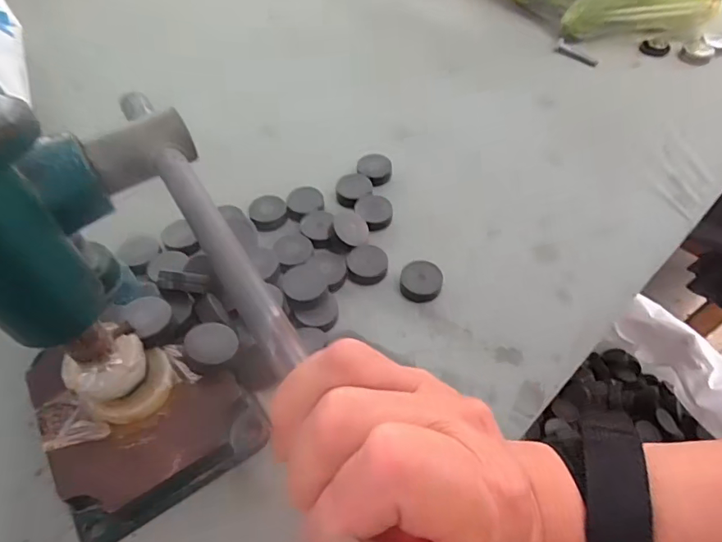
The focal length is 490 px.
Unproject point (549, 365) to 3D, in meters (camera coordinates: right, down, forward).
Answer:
(0.133, 0.066, 0.347)

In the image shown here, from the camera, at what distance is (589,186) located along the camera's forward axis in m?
0.46

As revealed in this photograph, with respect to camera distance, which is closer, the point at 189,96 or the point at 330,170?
the point at 330,170

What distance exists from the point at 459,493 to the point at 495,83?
0.54 m

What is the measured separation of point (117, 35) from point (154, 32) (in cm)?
4.6

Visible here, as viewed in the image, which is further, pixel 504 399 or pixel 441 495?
pixel 504 399

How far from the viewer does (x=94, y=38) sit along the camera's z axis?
0.63 metres

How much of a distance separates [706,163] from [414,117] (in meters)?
0.29

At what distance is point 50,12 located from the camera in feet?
2.14

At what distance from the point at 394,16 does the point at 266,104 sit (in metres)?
0.23

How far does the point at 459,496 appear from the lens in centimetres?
11.8

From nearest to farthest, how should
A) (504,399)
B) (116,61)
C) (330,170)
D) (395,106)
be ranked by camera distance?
1. (504,399)
2. (330,170)
3. (395,106)
4. (116,61)

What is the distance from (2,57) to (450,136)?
0.48 m

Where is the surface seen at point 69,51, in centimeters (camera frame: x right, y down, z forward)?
(-35.5, -26.7, 59.9)

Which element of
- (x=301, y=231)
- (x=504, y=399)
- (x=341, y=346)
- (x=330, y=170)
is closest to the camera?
(x=341, y=346)

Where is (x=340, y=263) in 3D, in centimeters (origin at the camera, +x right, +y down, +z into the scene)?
(-1.7, -0.6, 39.4)

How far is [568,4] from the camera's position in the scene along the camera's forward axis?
2.026 ft

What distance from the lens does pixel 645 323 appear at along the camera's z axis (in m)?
0.58

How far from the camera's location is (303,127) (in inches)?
21.24

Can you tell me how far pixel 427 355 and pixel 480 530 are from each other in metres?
0.23

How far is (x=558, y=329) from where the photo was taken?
14.32 inches

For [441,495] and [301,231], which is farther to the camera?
[301,231]

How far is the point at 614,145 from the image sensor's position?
493 millimetres
